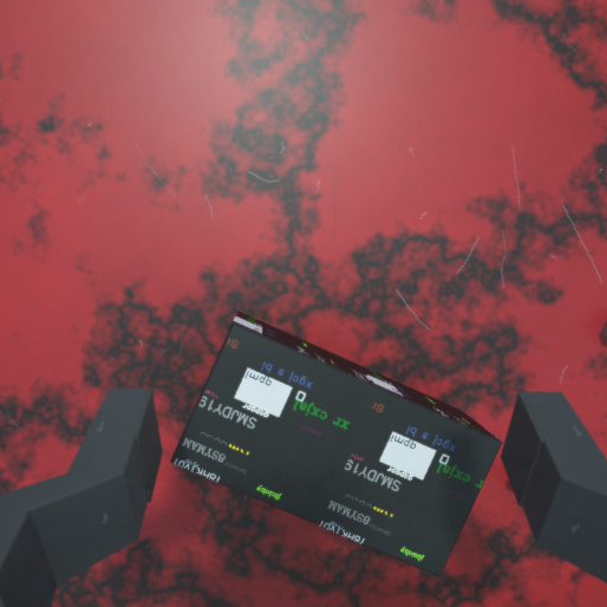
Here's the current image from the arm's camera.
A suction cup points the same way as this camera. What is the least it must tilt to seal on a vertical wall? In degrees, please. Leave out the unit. 84
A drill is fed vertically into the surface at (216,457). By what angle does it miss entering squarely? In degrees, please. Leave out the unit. 0
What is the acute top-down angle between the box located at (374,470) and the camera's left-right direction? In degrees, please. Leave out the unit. 24
